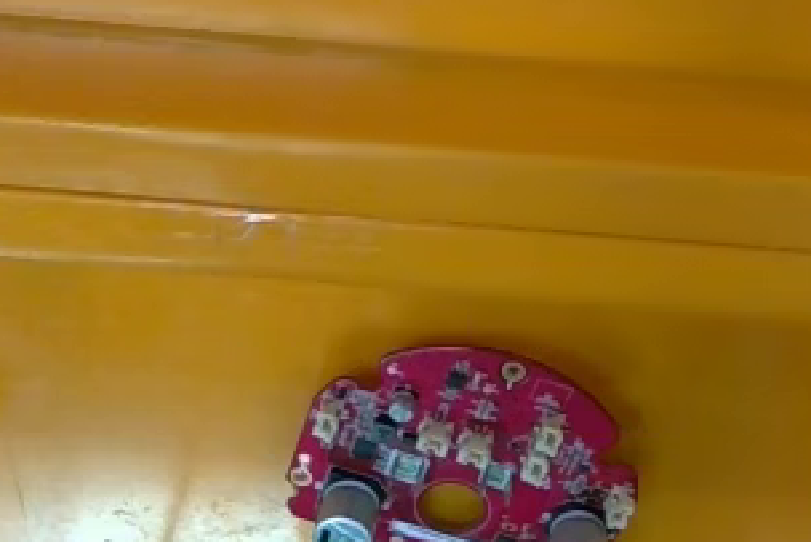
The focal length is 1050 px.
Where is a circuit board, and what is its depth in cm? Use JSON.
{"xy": [521, 447], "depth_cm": 27.6}
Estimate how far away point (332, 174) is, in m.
0.202
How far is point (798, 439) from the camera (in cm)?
29.0
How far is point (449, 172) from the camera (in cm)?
20.2
